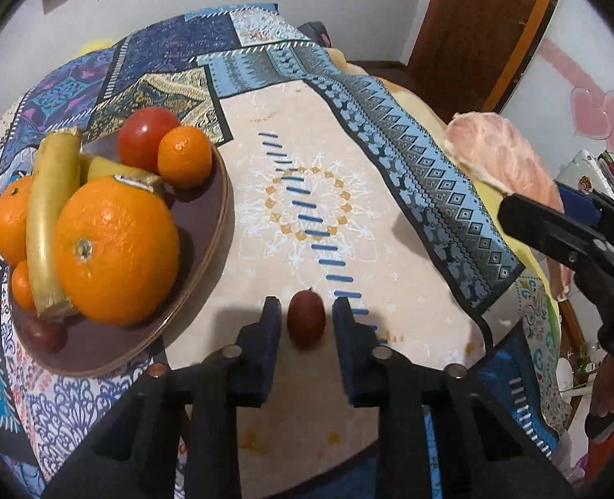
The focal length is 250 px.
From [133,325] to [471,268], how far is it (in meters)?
0.203

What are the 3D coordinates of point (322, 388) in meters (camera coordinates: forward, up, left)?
(0.108, -0.067, -0.007)

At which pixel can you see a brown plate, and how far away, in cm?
[202, 239], 11.3 cm

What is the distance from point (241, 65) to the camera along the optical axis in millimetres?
251

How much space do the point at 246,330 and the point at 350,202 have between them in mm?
104

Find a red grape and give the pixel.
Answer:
[45,333]

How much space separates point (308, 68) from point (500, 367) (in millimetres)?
375

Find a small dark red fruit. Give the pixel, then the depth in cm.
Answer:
[306,319], 11.4 cm

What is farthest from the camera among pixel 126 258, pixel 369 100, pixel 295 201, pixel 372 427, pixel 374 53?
pixel 374 53

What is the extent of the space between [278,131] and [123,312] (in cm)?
16.5

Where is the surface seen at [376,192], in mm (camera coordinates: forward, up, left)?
(165, 39, -48)

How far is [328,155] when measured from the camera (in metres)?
0.173

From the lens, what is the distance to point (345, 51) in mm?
1291

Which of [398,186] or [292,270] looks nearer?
[292,270]

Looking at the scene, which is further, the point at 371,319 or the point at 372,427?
the point at 371,319

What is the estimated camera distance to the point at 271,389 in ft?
0.343

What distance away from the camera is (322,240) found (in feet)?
0.474

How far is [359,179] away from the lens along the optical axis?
0.167 metres

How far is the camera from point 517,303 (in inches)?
5.17

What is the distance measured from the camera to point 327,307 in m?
0.129

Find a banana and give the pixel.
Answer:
[50, 206]

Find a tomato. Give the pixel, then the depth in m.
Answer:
(144, 135), 0.118 m
